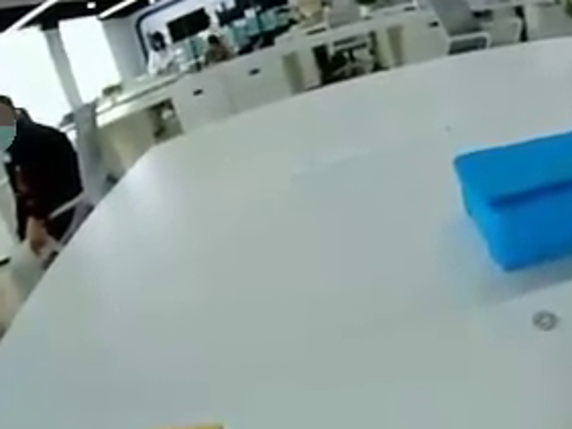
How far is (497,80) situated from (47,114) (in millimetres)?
5248

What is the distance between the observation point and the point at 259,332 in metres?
0.34

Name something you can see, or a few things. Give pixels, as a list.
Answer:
- container [556, 194]

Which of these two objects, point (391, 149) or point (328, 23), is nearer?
point (391, 149)

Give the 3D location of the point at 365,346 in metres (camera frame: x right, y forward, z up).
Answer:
(0.053, 0.287, -0.093)

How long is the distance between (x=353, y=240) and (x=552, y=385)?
0.24m

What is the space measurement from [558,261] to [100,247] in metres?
0.62

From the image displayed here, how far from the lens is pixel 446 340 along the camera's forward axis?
10.33 inches

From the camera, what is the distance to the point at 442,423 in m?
0.21

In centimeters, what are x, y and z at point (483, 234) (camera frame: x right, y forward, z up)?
(15.7, 31.9, -1.6)

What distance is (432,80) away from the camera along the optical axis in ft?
2.77

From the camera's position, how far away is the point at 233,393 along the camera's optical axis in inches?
11.55

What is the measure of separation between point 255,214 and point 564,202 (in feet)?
1.17

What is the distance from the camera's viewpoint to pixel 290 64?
279.0 cm

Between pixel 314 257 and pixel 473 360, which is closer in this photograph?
pixel 473 360

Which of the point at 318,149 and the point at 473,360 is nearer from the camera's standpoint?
the point at 473,360

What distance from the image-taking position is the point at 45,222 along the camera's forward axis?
61.79 inches

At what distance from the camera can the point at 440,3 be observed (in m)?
2.32
